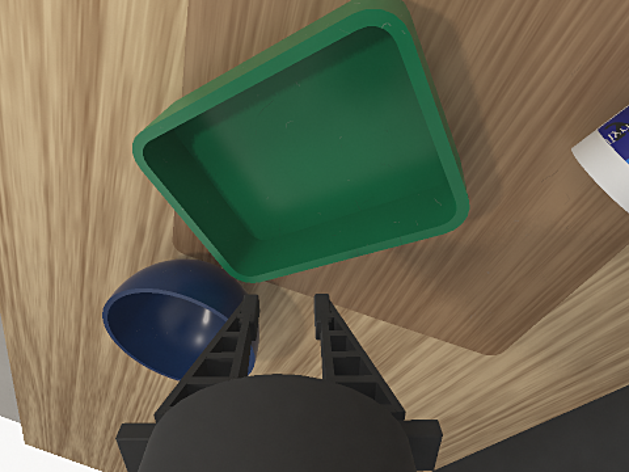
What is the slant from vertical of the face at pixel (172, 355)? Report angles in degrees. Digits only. 10
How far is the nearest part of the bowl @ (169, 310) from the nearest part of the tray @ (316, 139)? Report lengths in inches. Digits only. 0.6
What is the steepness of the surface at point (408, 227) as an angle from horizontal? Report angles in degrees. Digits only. 89
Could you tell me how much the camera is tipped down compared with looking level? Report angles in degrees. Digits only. 49
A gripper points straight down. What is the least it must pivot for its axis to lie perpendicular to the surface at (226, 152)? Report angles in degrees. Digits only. 0
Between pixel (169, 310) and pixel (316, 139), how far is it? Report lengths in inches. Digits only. 9.4
